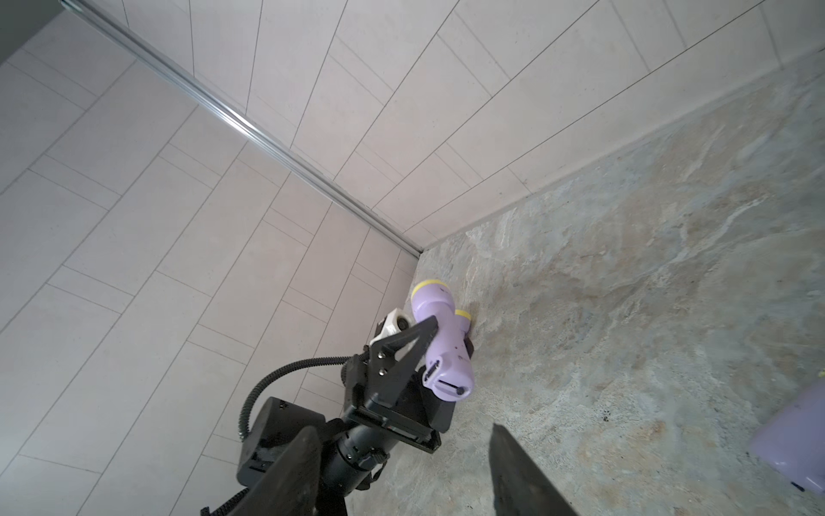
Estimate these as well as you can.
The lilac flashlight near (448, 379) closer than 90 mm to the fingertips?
nope
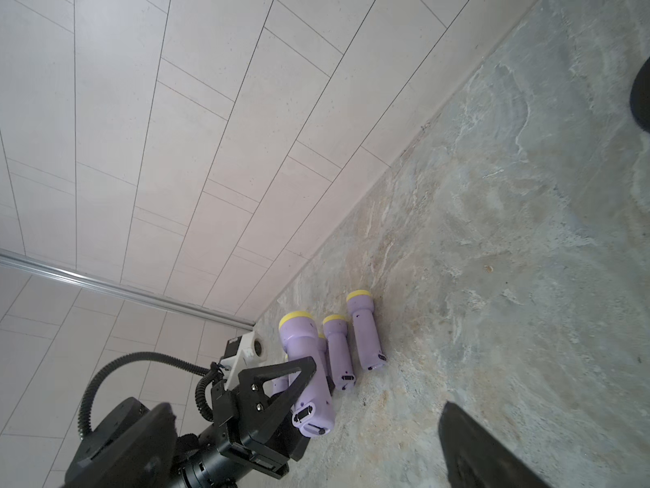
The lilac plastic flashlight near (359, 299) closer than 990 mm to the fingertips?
yep
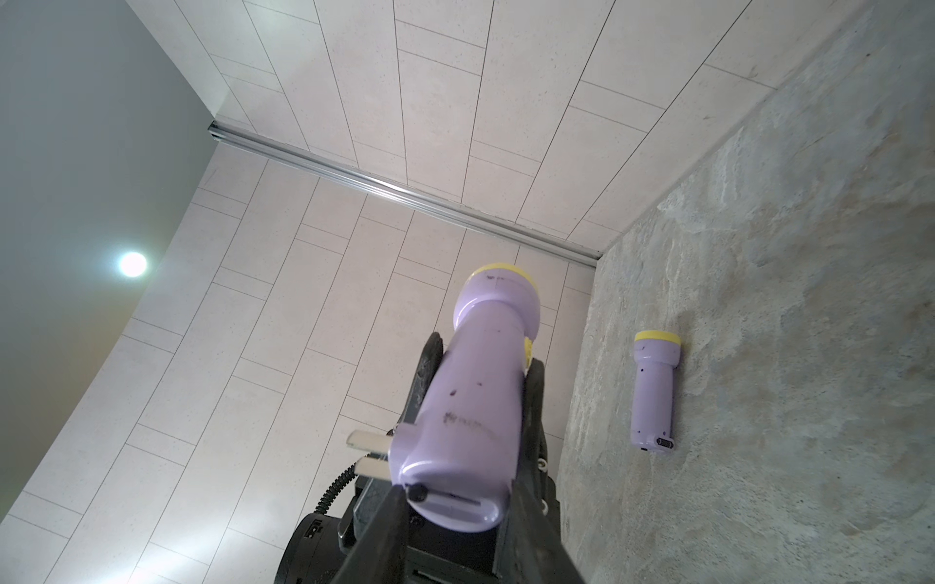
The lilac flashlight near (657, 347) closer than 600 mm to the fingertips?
yep
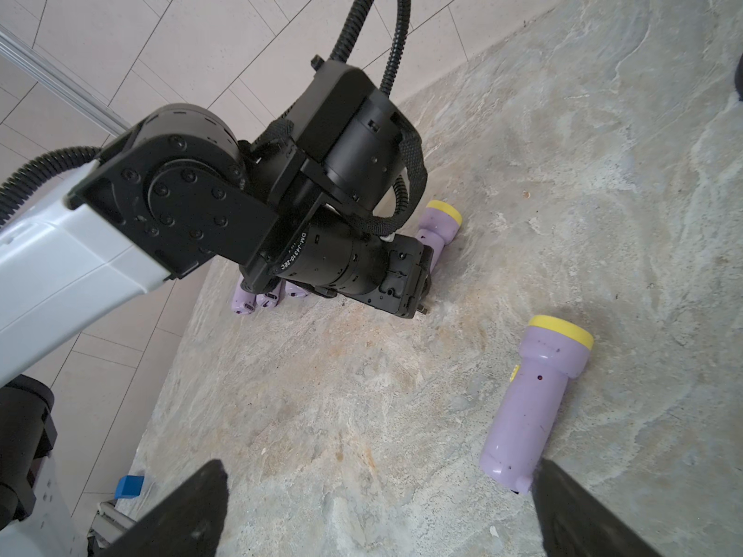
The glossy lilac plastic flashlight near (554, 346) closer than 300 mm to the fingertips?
yep
